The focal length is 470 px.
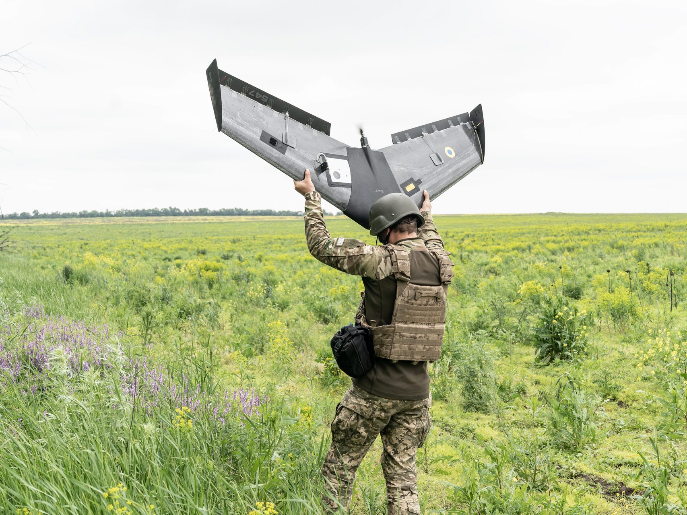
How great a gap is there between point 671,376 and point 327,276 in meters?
9.60

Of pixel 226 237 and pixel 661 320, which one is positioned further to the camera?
pixel 226 237

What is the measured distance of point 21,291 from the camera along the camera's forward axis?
7.51 meters

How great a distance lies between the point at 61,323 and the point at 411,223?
167 inches

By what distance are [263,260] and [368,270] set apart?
17990 millimetres

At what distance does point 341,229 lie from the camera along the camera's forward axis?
48368 millimetres

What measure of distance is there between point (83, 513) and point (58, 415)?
0.87 metres

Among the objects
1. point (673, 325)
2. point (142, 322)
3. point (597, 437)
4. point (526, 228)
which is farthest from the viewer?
point (526, 228)

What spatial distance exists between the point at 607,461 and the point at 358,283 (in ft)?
26.3

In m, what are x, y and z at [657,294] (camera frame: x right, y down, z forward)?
(6.45, 0.75, 9.41)

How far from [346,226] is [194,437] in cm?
5440

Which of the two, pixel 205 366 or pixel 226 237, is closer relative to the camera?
pixel 205 366

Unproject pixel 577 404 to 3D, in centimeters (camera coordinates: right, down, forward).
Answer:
(228, 143, 448)

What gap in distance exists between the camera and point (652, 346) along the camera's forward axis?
6.59 m

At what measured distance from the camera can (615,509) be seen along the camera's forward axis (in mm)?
3486

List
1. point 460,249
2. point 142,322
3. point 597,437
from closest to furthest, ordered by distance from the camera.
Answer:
point 597,437, point 142,322, point 460,249

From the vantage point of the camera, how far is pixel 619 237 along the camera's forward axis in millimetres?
24376

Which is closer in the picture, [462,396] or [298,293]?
[462,396]

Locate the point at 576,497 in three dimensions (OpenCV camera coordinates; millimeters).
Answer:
(1650, 1693, 3256)

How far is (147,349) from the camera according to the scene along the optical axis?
4.13 meters

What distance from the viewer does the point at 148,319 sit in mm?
4108

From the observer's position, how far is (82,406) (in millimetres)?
2848

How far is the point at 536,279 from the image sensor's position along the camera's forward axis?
12.0m
